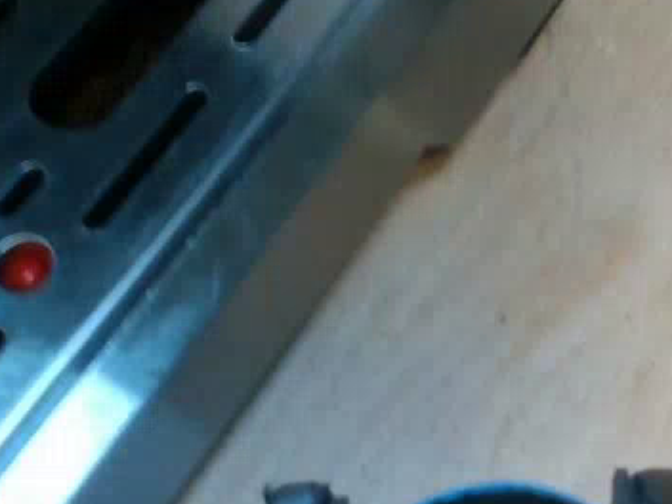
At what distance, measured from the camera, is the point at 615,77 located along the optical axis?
0.297 metres

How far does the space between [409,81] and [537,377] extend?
0.073 metres

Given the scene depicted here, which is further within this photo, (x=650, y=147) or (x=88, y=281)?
(x=650, y=147)

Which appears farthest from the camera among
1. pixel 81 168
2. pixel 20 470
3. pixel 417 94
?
pixel 417 94

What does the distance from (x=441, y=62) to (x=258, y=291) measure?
0.068 meters

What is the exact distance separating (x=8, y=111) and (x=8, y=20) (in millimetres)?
23

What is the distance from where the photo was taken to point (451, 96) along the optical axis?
0.267 m

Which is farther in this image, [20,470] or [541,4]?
[541,4]

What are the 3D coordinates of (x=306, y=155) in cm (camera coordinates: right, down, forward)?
(-0.6, -1.9, 23.4)

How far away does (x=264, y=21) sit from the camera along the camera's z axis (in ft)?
0.802

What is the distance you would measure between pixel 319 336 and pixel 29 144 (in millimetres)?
77

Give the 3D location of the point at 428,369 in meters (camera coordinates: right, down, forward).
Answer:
(0.021, 0.027, 0.265)

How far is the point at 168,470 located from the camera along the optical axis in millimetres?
227

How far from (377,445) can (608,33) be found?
0.128 m

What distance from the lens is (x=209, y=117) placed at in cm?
23.4

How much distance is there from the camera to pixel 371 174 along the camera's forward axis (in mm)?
250

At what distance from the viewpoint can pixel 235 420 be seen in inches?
10.38

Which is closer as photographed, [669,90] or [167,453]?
[167,453]

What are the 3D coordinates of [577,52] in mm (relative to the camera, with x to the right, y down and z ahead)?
(63, -52, 303)

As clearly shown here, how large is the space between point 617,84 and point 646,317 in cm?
6.6

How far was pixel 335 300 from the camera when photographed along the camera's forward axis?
27.5 cm

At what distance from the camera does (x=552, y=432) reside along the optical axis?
25.4 centimetres

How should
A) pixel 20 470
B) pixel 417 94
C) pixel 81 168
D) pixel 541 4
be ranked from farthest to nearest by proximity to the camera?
pixel 541 4
pixel 417 94
pixel 81 168
pixel 20 470
